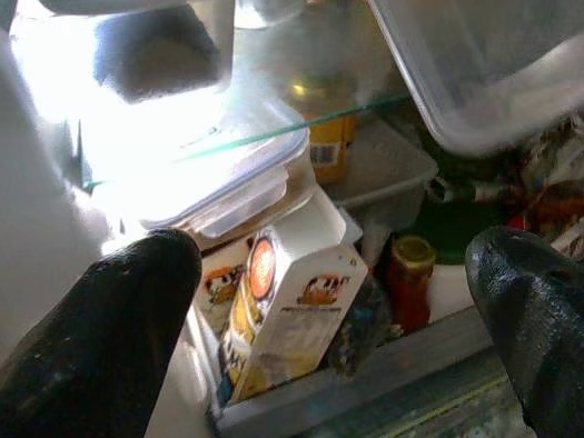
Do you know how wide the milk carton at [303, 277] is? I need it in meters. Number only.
0.089
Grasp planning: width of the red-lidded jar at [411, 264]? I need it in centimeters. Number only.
3.6
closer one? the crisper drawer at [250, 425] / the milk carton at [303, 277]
milk carton
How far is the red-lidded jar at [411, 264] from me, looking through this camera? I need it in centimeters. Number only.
37.6
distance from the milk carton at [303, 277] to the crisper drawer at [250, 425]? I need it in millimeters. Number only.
157
